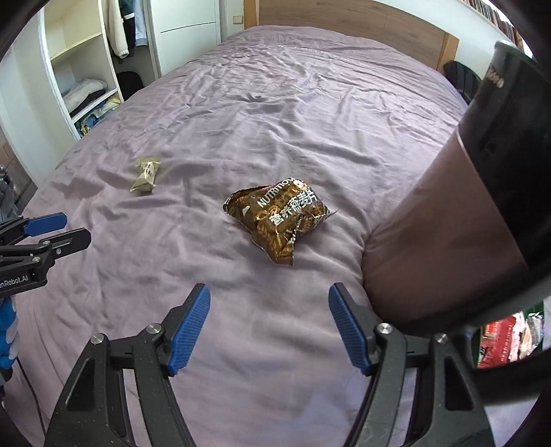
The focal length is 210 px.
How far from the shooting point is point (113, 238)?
0.668 ft

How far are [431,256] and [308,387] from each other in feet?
0.45

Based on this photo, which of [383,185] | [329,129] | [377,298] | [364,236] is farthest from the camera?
[329,129]

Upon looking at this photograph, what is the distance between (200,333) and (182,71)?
0.89 metres

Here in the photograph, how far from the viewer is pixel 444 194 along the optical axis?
0.10 meters

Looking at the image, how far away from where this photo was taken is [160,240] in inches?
8.00

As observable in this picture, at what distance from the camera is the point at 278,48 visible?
2.329 feet

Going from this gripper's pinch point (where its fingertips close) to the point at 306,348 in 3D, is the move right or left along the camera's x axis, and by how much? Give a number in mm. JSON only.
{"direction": "right", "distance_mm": 29}

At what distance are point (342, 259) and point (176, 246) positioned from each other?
166 mm

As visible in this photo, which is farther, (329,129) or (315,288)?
(329,129)

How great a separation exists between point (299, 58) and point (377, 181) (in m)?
0.70

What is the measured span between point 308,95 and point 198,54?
4.378ft

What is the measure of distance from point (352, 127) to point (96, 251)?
42.4 cm

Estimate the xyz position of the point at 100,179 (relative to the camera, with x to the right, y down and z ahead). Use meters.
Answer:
(-0.274, -0.083, 0.255)

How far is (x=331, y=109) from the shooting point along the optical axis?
349 millimetres

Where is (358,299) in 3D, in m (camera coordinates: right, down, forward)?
(0.085, 0.065, 0.181)

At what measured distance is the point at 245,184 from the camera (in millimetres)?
234

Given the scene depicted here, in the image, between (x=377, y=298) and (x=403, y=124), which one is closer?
(x=377, y=298)

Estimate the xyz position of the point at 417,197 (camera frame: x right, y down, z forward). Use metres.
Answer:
(0.112, -0.025, 0.130)

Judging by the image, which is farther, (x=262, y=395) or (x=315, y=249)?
(x=315, y=249)

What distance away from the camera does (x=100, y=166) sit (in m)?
0.27

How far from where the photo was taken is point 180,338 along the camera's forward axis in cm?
7.2

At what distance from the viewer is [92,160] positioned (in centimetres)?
29.0

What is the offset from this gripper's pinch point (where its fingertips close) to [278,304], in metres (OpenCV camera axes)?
(0.007, 0.028, 0.047)

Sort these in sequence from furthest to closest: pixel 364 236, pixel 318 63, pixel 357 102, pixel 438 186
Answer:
pixel 318 63, pixel 357 102, pixel 364 236, pixel 438 186

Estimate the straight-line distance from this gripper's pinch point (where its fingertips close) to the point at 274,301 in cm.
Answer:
5.5

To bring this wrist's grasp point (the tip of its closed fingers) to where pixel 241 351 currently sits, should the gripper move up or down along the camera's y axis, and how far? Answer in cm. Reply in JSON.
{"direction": "down", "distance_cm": 6.2}
